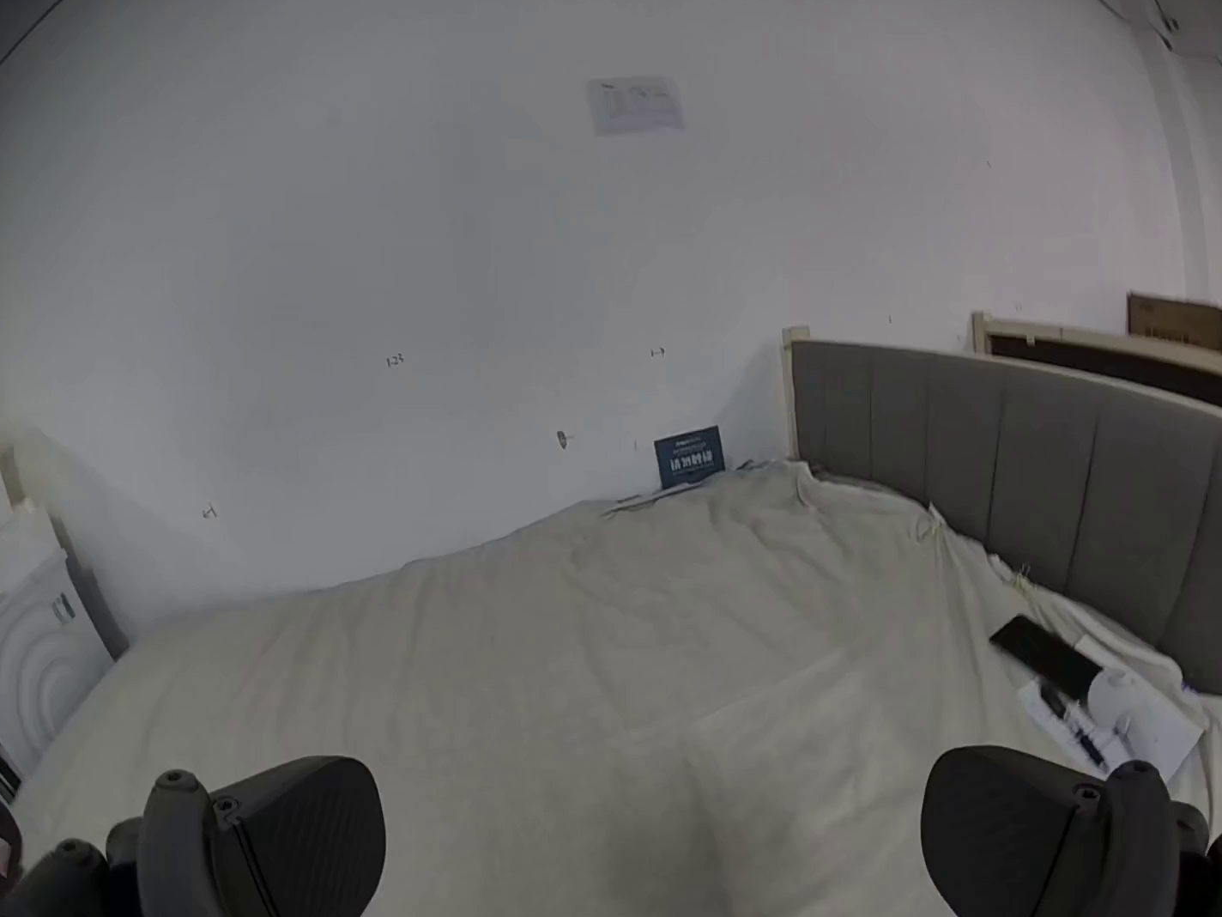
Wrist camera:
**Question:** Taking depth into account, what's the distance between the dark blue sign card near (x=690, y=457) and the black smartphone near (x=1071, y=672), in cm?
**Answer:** 99.7

